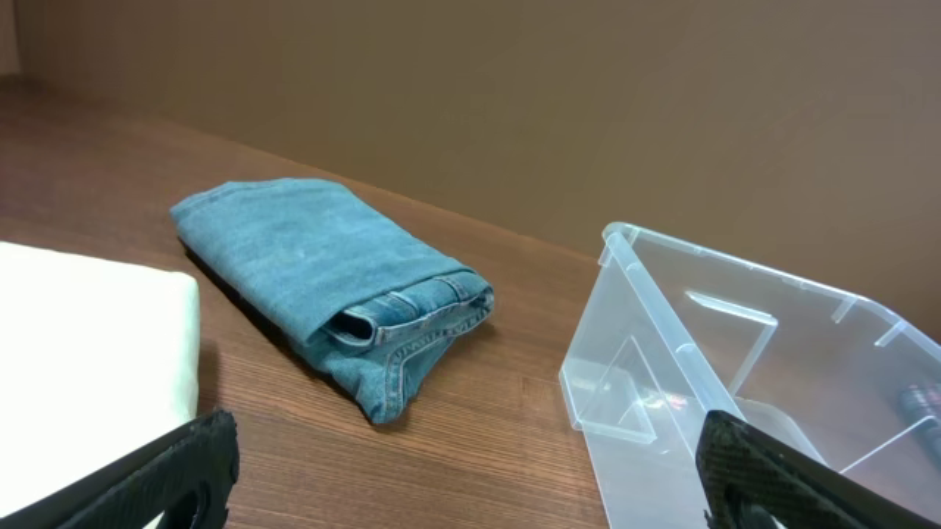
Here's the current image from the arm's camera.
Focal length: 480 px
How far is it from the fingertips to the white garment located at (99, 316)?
Approx. 22.3 centimeters
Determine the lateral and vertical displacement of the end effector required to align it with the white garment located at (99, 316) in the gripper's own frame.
Left 17.9 centimeters, down 5.0 centimeters
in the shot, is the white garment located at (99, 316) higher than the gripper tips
Yes
